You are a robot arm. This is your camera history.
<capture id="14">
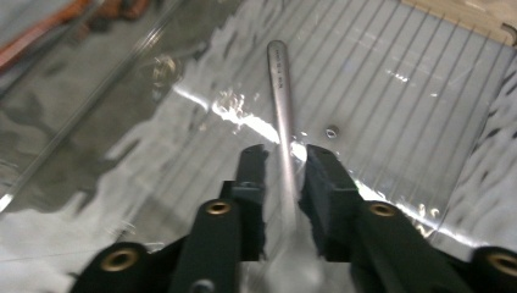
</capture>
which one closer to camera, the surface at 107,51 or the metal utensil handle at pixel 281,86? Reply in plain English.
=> Going with the surface at 107,51.
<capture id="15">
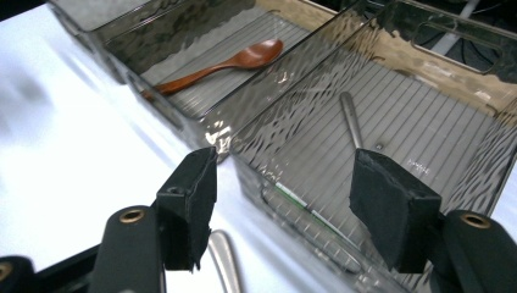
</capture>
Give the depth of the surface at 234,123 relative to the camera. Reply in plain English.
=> 9.6 inches or so.
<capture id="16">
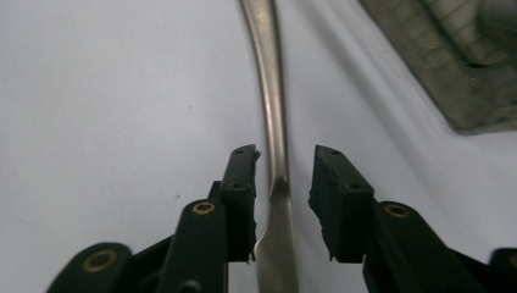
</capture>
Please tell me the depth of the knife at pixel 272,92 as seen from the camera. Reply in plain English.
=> Maybe 5.4 inches.
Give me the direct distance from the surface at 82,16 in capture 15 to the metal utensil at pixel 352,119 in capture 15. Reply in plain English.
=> The distance is about 16.3 inches.
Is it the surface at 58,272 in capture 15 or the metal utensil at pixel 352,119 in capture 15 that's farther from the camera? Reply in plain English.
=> That's the metal utensil at pixel 352,119 in capture 15.
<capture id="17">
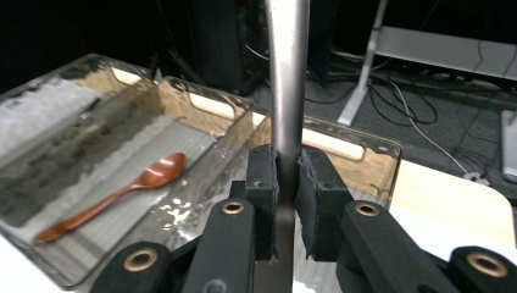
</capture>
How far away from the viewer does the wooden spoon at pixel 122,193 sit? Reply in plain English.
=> It's roughly 12.8 inches from the lens.
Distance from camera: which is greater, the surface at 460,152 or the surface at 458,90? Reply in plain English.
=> The surface at 458,90, it's more distant.
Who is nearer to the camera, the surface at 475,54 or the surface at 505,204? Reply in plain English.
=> The surface at 505,204 is closer.
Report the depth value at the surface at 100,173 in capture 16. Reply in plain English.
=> Estimated at 5.3 inches.
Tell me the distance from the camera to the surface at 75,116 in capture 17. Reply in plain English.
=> Roughly 18.3 inches from the viewpoint.
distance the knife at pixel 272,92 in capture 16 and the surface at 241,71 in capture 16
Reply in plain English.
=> 0.8 inches or so.
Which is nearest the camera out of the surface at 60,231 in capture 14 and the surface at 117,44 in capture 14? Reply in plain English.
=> The surface at 117,44 in capture 14 is nearer the lens.
